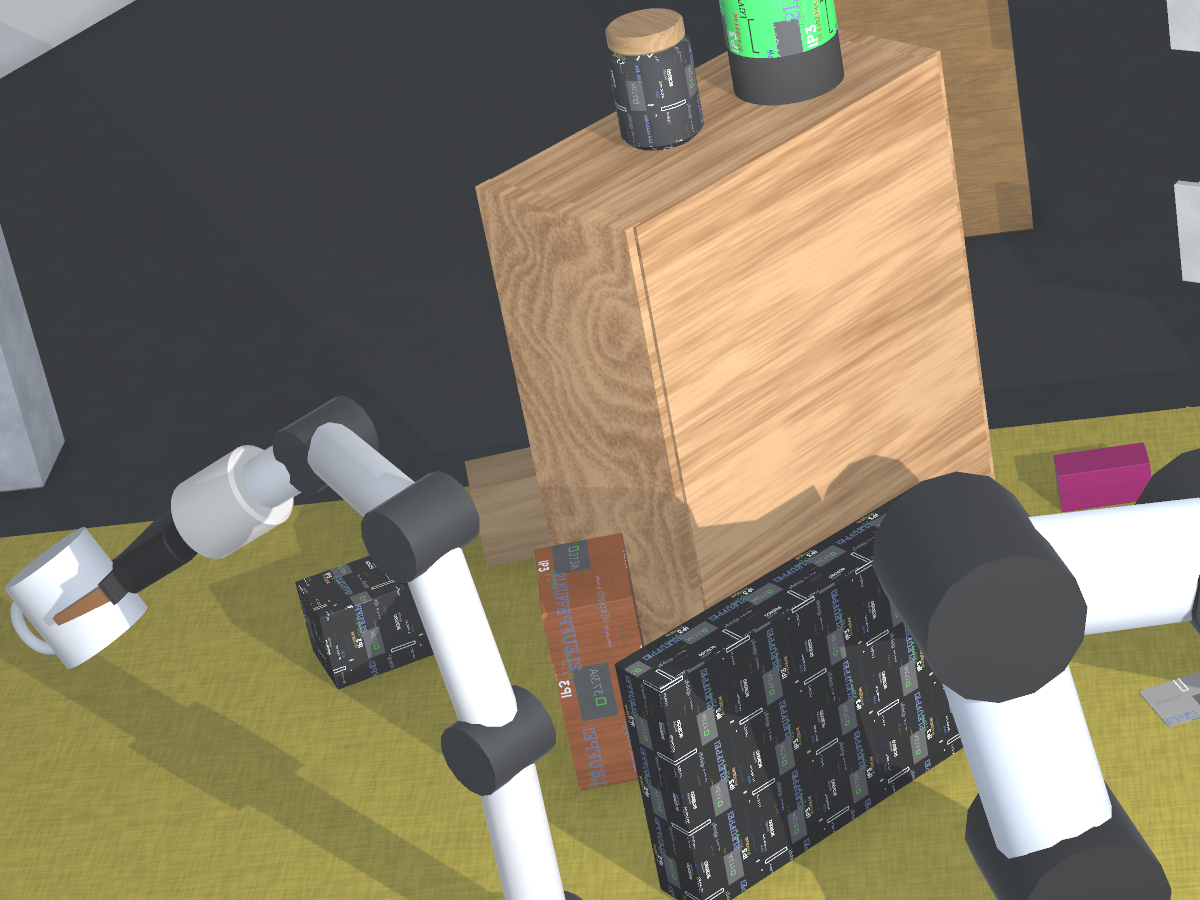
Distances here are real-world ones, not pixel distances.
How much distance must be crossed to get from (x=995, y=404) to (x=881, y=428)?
1774mm

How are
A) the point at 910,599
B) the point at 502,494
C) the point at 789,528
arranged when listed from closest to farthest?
the point at 910,599 → the point at 789,528 → the point at 502,494

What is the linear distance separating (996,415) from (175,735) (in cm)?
192.0

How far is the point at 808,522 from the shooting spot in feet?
8.030

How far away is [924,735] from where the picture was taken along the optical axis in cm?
228.0

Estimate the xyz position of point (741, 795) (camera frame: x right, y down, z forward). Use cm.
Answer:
(10.1, 24.5, 217.4)

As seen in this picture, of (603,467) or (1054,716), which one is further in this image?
(603,467)

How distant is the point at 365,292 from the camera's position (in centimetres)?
489.3

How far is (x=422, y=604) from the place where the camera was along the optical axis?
204.4cm

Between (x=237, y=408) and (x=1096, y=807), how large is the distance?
2810mm

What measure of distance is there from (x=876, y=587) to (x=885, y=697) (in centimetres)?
9.2

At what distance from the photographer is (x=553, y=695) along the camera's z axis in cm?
247.7

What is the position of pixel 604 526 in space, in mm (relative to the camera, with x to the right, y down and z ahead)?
(4, 61, 2429)

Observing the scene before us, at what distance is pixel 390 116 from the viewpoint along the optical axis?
5519 mm

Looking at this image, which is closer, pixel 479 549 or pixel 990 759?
pixel 990 759

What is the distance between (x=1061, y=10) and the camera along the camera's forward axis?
17.735 feet

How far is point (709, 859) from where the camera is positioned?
2173mm
